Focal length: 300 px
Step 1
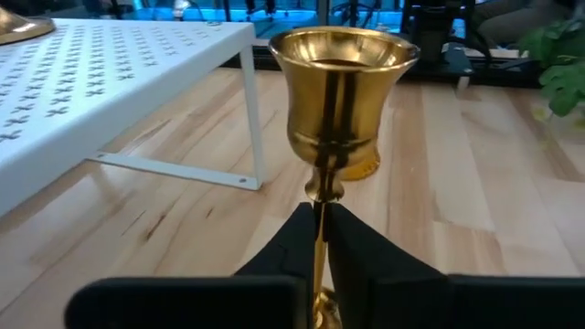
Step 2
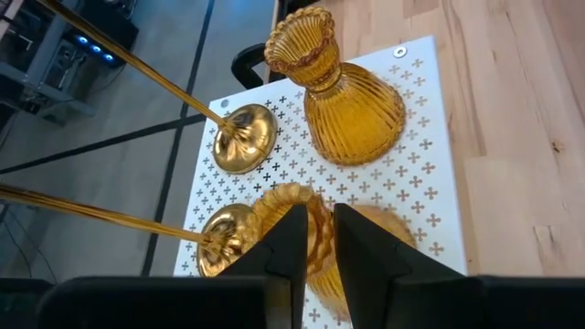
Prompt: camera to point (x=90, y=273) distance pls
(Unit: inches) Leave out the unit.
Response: 74.5

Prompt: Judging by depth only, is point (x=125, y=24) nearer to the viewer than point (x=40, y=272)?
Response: no

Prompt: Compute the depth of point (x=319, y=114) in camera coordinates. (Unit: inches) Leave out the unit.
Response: 7.4

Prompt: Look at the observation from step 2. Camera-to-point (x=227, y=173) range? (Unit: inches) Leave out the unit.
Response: 10.3

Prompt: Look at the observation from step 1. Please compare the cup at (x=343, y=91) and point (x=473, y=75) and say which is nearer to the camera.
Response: cup at (x=343, y=91)

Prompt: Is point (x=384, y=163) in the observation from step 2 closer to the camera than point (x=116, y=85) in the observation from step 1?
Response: no

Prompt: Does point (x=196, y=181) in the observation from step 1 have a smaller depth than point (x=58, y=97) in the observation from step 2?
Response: yes

